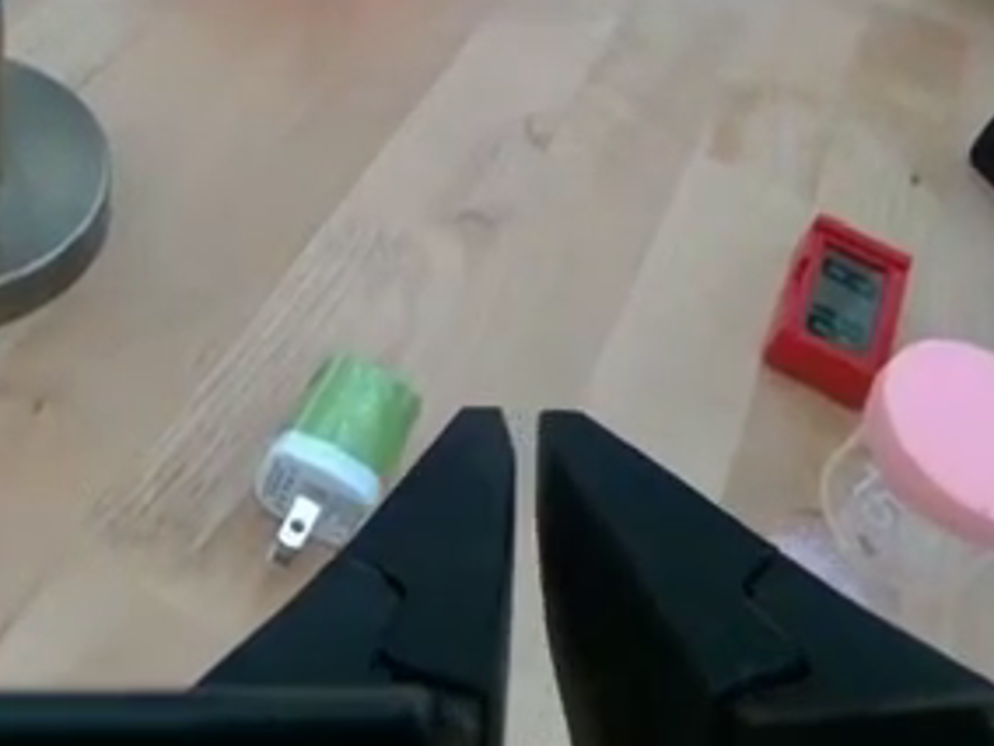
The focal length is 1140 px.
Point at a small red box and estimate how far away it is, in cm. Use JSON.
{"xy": [831, 344], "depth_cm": 34.5}
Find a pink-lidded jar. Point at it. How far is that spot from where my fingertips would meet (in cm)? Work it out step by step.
Where the fingertips would meet: at (520, 449), depth: about 11.0 cm
Pink-lidded jar: at (960, 481), depth: about 21.1 cm
Forward = object depth - fingertip depth = 21.1 - 11.0 = 10.1 cm
Right of the fingertips: about 9.2 cm
Down from the fingertips: about 2.4 cm
Straight-line distance = sqrt(forward^2 + right^2 + down^2) = sqrt(10.1^2 + 9.2^2 + 2.4^2) = 13.9 cm
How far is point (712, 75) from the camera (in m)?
0.452
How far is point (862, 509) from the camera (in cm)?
23.1
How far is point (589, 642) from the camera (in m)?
0.085
